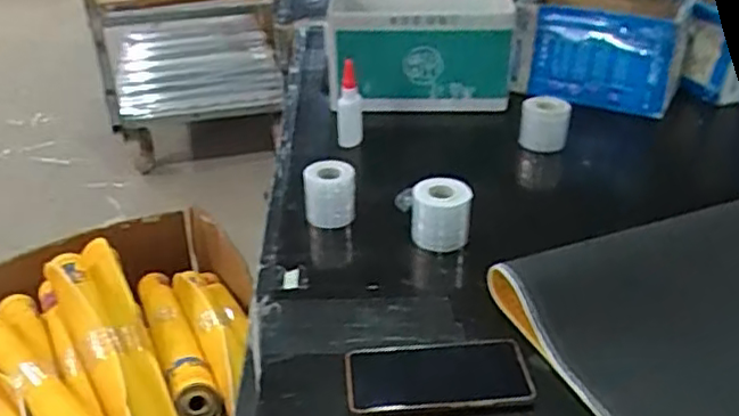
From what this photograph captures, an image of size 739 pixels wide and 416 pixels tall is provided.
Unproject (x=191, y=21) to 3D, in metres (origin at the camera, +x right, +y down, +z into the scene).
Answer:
(-0.705, -0.741, 2.781)

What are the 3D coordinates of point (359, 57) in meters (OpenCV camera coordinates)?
(-0.015, -0.226, 1.058)

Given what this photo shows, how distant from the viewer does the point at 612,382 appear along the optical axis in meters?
0.628

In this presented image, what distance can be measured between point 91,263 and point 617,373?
0.807 m

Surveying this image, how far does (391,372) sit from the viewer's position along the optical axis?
65.6 centimetres

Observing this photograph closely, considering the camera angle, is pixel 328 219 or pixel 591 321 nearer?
pixel 591 321

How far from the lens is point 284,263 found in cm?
80.7

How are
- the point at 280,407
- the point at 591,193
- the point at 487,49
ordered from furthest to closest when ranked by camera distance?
1. the point at 591,193
2. the point at 487,49
3. the point at 280,407

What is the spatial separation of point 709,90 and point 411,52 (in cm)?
50.9

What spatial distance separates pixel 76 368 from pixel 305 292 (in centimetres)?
44.2

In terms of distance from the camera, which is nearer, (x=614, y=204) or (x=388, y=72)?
(x=388, y=72)

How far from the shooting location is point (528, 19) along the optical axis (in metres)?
1.133

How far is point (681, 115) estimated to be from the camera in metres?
1.220

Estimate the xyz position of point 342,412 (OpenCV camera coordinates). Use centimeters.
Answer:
(-2.5, 18.3, 62.8)

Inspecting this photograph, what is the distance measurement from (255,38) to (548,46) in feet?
6.147

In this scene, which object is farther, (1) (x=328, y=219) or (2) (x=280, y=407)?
(1) (x=328, y=219)

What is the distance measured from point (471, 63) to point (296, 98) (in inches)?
12.88

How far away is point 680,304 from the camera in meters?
0.694

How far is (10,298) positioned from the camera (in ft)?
3.834

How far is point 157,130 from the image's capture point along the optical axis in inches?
100.34

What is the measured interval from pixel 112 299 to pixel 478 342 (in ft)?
2.226

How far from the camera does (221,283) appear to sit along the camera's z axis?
1369mm

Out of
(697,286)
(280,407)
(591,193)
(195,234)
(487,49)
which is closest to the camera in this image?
(280,407)
